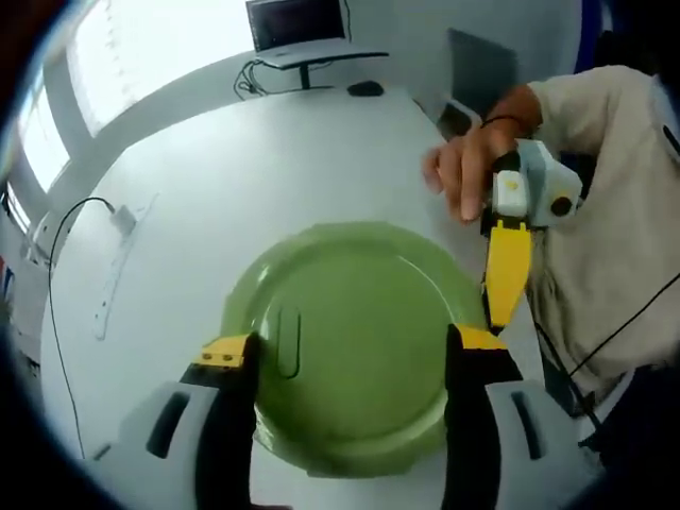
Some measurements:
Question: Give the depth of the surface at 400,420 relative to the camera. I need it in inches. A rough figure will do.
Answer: about 3 inches

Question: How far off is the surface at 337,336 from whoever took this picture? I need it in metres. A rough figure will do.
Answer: about 0.11 metres

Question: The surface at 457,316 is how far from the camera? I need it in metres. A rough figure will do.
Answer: about 0.12 metres

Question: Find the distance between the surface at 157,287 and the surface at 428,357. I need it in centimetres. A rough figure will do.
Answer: about 31 centimetres

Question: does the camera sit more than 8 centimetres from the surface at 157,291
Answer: yes

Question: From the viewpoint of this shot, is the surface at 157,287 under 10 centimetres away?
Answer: no

